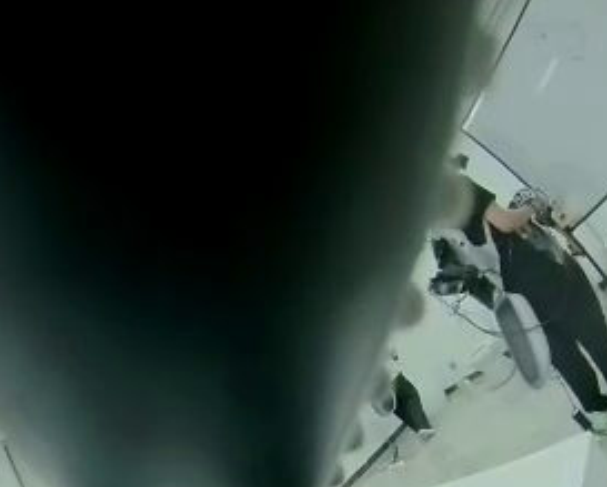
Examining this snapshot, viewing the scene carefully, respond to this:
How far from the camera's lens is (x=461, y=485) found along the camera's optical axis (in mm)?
827

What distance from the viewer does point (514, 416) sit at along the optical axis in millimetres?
2295

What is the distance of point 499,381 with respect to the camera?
3.067m

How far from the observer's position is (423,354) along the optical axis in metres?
4.252

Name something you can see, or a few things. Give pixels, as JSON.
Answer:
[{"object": "handle", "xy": [161, 214]}]

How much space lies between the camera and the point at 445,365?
4.022 meters

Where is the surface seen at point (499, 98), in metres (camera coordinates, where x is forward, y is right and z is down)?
(1.800, 1.062, -0.811)

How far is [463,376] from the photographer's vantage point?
384.6 centimetres

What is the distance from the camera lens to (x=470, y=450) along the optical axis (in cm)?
231.0

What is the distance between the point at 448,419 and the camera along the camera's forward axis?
3.254 metres
